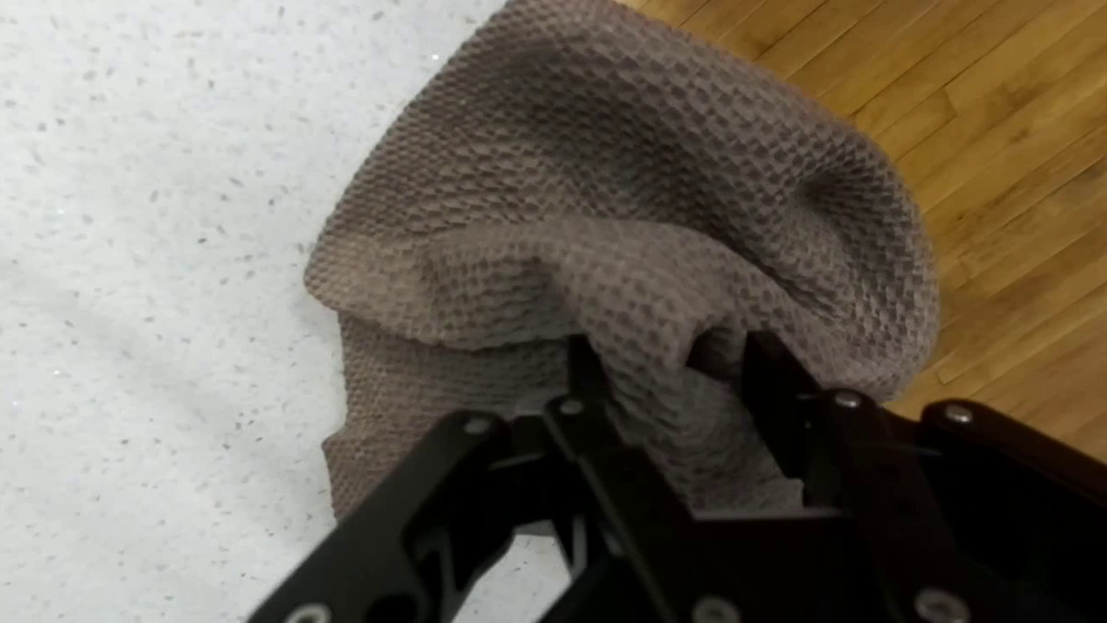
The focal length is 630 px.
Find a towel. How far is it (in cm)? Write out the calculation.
Location: (604, 156)
Edges: (307, 263), (930, 248)
Size in the image = sqrt((930 - 307)^2 + (263 - 248)^2) = 623 px
Real size ≈ 17.4 cm
Depth = focal length * real size / size in the image = 630 * 17.4 / 623 = 17.6 cm
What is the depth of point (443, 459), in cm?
10.9
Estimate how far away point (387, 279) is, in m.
0.175
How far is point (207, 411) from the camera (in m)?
0.218
